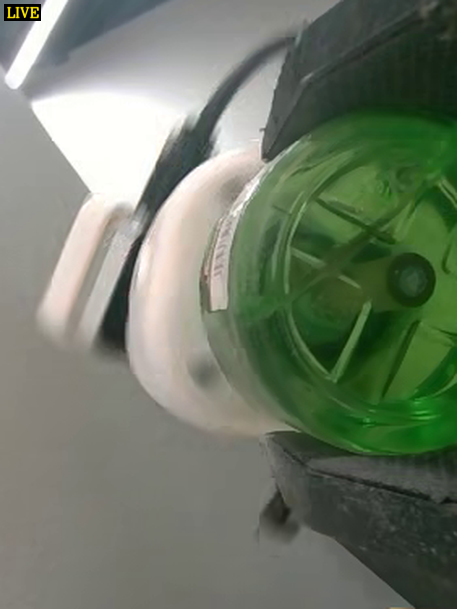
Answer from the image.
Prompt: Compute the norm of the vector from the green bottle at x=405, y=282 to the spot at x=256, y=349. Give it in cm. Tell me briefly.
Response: About 2.1 cm.

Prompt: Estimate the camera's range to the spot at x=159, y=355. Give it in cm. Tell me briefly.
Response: That's 12.3 cm.

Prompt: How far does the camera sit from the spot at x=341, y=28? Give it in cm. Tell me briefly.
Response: The camera is 7.2 cm from the spot at x=341, y=28.

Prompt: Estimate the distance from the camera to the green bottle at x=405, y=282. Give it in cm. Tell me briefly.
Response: That's 8.2 cm.

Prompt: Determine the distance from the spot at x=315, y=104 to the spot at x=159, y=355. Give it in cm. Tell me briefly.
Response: Around 5.9 cm.

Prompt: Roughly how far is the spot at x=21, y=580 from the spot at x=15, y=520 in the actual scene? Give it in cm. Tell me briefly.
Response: I'd say 5.8 cm.

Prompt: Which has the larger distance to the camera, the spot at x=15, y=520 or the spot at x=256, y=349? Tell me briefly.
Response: I'd go with the spot at x=15, y=520.

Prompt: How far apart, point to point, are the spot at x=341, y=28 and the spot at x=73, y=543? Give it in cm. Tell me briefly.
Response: ~65.6 cm

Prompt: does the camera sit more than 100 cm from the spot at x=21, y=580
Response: nope

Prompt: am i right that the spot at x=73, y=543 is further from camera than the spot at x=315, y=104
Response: yep

